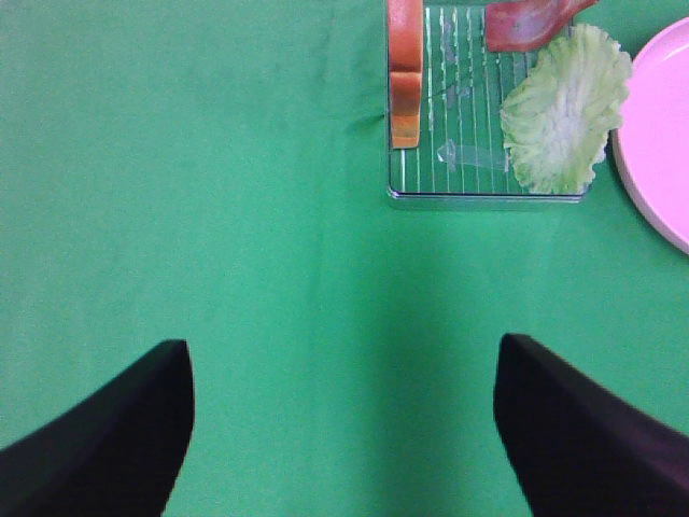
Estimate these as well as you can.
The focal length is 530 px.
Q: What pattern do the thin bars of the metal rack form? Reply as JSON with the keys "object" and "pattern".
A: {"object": "metal rack", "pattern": "parallel lines"}
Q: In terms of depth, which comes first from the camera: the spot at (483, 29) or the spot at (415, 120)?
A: spot at (415, 120)
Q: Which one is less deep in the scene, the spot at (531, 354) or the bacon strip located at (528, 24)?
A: spot at (531, 354)
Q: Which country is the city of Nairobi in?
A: Nairobi is in Kenya.
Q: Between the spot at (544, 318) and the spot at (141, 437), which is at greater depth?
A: spot at (544, 318)
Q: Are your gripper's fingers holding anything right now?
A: No, there is nothing between my gripper's fingers.
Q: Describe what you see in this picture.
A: Two dark gripper fingers reach over a green surface, with a metal rack holding a leafy green piece, a reddish-brown strip and a red item near the top, beside a partly visible pink plate.
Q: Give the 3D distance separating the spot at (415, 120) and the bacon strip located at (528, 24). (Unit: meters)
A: 0.148
